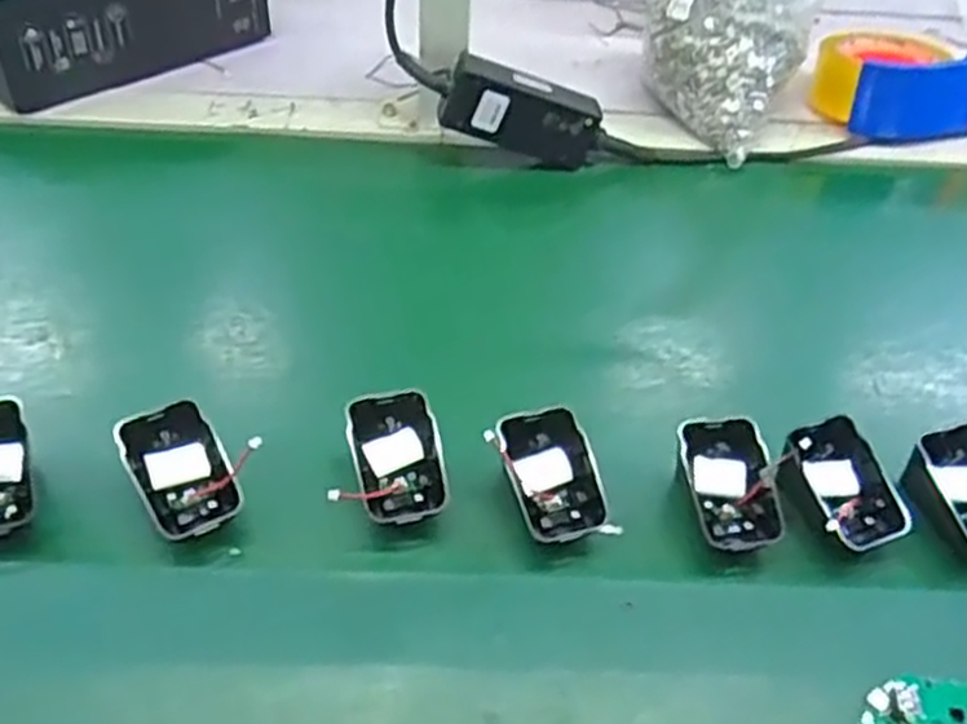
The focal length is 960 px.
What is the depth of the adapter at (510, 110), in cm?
71.6
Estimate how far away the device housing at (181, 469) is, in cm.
48.1
